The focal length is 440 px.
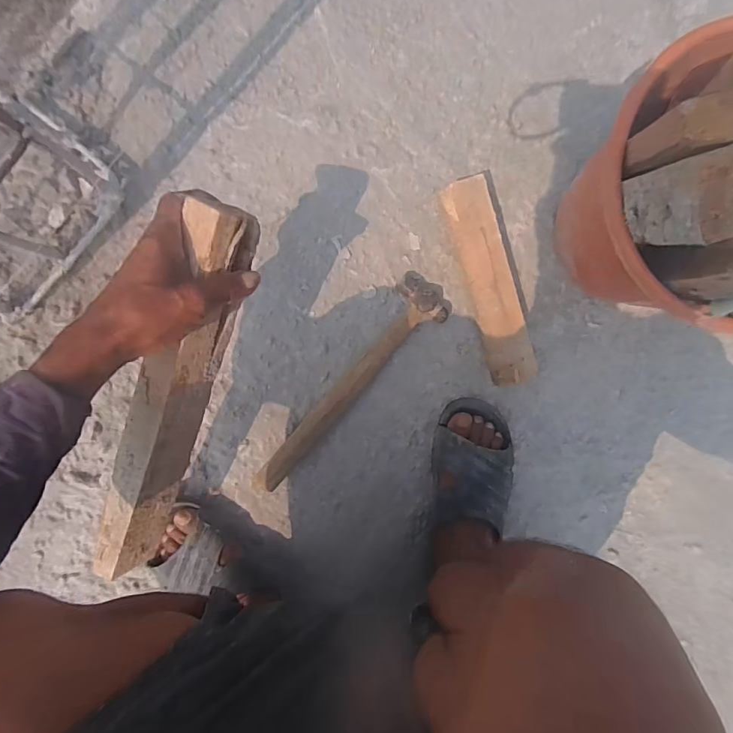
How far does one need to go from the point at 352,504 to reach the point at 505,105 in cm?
59.0

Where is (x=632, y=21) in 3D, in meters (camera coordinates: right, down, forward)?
(0.355, -0.457, 0.591)

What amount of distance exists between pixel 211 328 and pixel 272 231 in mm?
240

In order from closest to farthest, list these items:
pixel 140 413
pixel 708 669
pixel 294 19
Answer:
1. pixel 140 413
2. pixel 294 19
3. pixel 708 669

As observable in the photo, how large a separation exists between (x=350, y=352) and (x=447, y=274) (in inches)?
6.70

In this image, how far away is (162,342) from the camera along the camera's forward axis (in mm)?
336

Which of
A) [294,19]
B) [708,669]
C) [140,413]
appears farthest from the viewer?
[708,669]

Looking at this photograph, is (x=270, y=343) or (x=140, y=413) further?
(x=270, y=343)

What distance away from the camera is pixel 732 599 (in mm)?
633

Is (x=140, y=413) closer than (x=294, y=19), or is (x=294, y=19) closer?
(x=140, y=413)

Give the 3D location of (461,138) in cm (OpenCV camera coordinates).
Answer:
(12.9, -30.5, 60.1)

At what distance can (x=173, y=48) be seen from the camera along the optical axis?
577 millimetres

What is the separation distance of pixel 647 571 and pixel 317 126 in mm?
798

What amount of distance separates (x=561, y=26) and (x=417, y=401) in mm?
541

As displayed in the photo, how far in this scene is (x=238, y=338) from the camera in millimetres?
596

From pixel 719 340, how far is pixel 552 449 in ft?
0.974

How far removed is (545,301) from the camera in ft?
2.022

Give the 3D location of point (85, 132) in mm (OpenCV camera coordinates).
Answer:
(-353, -293, 581)

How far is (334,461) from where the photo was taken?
624 mm

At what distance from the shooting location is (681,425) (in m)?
0.644

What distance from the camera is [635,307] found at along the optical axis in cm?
61.3

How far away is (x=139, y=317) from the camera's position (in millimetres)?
317

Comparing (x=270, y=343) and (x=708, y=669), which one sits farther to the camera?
(x=708, y=669)
